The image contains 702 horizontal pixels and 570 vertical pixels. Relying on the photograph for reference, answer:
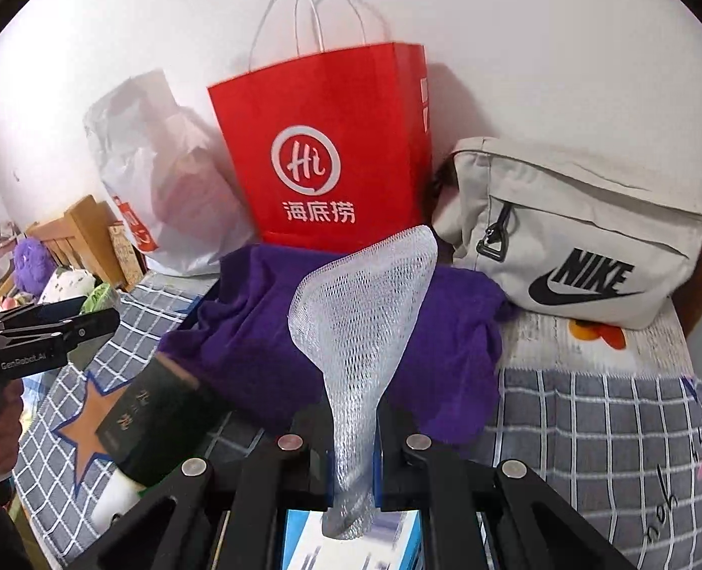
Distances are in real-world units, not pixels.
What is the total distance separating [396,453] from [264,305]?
0.34 metres

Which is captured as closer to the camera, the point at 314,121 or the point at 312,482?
the point at 312,482

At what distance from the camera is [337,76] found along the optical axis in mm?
245

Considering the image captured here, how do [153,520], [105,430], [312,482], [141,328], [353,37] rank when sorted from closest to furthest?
1. [153,520]
2. [312,482]
3. [105,430]
4. [353,37]
5. [141,328]

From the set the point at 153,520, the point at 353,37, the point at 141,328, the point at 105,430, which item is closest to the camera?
the point at 153,520

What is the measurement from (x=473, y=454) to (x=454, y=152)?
0.29 m

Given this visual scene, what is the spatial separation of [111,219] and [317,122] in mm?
877

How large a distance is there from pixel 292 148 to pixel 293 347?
21.8 centimetres

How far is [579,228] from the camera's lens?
0.24 meters

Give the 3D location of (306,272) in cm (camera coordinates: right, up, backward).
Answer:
(-5.7, 1.6, -39.9)

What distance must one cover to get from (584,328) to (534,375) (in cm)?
10.5

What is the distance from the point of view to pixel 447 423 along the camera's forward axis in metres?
0.21

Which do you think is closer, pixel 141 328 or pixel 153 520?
pixel 153 520

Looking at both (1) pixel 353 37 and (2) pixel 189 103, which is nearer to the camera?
(1) pixel 353 37

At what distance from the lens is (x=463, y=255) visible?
0.35 meters

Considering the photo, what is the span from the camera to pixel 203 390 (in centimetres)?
25.1

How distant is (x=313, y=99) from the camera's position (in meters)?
0.27

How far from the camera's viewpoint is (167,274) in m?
0.48

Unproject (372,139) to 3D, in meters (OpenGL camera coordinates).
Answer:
(0.020, 0.143, -0.279)

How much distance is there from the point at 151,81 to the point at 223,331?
13.52 inches

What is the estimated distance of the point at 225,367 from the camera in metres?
0.32

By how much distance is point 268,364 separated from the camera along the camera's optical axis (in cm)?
31.3

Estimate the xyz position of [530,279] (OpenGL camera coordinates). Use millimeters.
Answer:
(187, 8, -285)
